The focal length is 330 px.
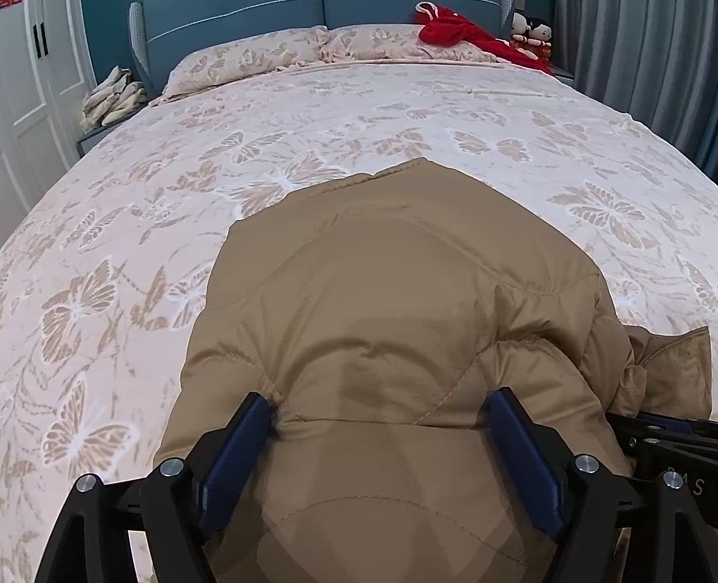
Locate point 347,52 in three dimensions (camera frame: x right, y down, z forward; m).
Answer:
(-0.059, -0.902, 1.033)

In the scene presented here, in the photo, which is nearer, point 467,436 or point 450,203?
point 467,436

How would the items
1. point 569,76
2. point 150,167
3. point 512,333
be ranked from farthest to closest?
point 569,76, point 150,167, point 512,333

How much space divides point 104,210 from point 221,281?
18.01 inches

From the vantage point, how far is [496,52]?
1055 mm

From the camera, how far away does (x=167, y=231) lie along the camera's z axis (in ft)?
1.096

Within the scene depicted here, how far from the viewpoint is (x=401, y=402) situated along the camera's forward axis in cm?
10.3

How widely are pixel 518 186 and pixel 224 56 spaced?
1.263 metres

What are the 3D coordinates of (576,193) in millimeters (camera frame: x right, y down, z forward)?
(262, -124, 336)

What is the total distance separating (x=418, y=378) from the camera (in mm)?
105

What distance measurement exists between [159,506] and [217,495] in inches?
0.66

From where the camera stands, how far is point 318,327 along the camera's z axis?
11.4 centimetres

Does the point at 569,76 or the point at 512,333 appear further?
the point at 569,76

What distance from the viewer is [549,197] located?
1.073ft

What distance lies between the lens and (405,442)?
0.095 m

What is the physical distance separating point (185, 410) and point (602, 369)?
0.191m

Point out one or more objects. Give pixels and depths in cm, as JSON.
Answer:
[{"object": "tan quilted jacket", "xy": [395, 316], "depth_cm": 11.0}, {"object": "bed", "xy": [108, 251], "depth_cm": 32.8}]

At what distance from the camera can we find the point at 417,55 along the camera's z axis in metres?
1.046
